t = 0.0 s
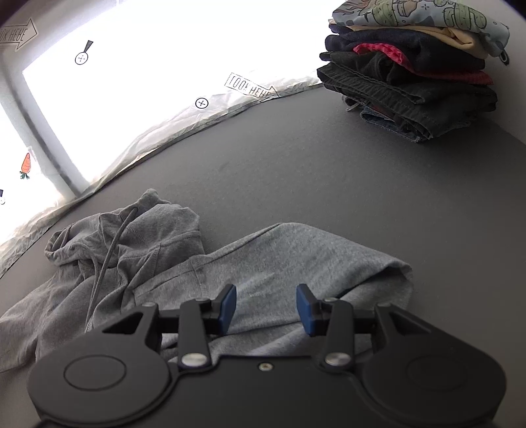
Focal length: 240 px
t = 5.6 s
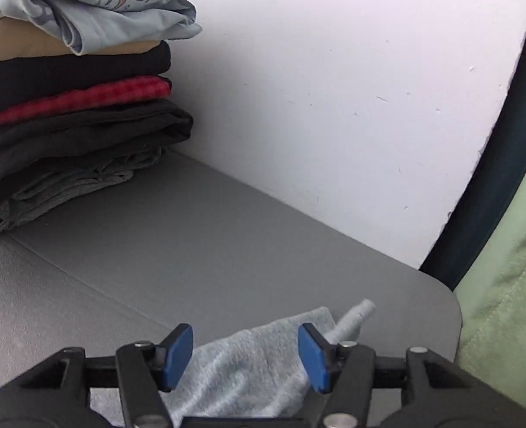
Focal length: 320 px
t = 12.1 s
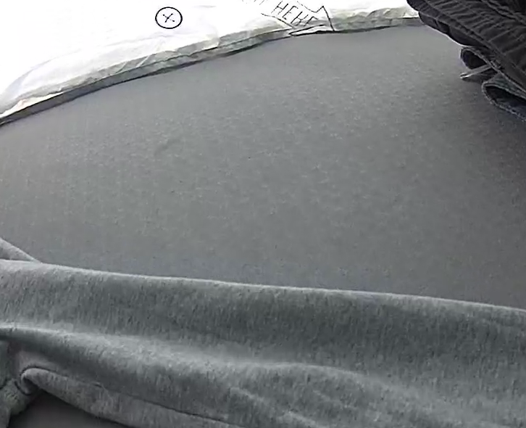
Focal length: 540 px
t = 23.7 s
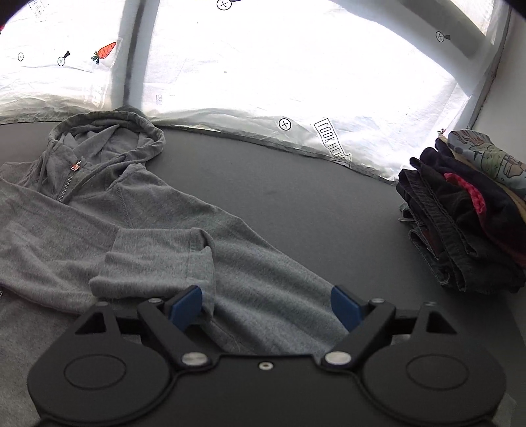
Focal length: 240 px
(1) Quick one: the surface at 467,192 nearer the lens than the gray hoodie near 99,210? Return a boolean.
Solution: False
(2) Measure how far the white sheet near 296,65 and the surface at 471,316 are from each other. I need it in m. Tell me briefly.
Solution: 0.581 metres or so.
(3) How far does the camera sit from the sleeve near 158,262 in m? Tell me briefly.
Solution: Estimated at 0.181 metres.
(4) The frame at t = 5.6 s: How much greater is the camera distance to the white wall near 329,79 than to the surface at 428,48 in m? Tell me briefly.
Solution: Around 0.061 metres deeper.
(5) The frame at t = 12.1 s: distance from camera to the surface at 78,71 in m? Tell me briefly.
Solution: About 0.580 metres from the camera.
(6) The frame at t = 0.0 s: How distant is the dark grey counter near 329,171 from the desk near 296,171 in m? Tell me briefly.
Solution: Best guess: 0.047 metres.
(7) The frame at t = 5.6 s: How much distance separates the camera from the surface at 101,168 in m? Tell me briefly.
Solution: 0.317 metres from the camera.
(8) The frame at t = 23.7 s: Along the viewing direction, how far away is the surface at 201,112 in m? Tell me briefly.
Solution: 0.479 metres from the camera.
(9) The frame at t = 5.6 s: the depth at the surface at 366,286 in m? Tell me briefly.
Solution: I'd say 0.290 metres.
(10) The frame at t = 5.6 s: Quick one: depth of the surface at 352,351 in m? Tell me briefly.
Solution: Approximately 0.086 metres.
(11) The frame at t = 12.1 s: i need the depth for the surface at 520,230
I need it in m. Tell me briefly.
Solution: I'd say 0.295 metres.
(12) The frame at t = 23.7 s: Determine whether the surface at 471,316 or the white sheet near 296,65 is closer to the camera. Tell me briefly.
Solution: The surface at 471,316, I think.
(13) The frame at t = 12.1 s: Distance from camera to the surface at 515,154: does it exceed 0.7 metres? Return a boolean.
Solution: False
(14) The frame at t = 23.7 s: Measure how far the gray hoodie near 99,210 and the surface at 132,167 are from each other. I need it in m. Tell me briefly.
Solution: 0.078 metres
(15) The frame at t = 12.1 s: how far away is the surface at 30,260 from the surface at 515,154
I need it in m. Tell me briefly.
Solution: Just about 0.341 metres.
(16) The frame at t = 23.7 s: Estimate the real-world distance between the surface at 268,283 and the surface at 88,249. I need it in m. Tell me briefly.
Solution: Estimated: 0.191 metres.
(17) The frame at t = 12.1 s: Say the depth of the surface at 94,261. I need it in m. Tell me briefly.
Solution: The camera is 0.328 metres from the surface at 94,261.
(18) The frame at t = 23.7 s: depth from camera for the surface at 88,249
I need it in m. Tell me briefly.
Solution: The camera is 0.195 metres from the surface at 88,249.
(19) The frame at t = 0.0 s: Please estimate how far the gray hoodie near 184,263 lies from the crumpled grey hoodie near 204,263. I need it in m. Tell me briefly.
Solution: Just about 0.022 metres.
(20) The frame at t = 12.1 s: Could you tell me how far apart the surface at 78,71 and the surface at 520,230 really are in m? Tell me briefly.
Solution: Close to 0.488 metres.
